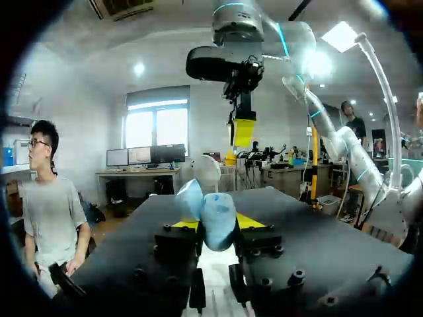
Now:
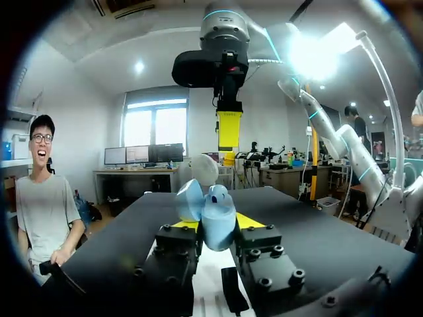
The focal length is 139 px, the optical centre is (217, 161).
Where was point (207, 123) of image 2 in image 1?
[209, 124]
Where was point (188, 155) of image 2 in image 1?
[189, 155]
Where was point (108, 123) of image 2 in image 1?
[109, 125]
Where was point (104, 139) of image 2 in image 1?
[106, 141]
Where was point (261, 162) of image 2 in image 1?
[262, 162]
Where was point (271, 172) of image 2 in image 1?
[272, 172]
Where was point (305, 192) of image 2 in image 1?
[306, 191]
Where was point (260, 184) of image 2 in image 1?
[262, 183]
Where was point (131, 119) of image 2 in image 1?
[132, 121]
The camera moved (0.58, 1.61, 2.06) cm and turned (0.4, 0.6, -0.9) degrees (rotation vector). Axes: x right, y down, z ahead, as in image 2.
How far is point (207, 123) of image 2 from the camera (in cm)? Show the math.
In image 1: (209, 124)
Lens distortion: small
Without the rotation = (209, 124) rotated by (-0.4, -0.6, 0.9) degrees = (208, 125)
Shift in y = 125 - 123 = 2 px, too small to triangulate
Depth ~ 284.2 cm
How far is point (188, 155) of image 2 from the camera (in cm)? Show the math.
In image 1: (189, 155)
Lens distortion: small
Without the rotation = (189, 155) rotated by (-0.4, -0.6, 0.9) degrees = (188, 156)
Shift in y = 156 - 155 = 1 px, too small to triangulate
Depth ~ 281.3 cm
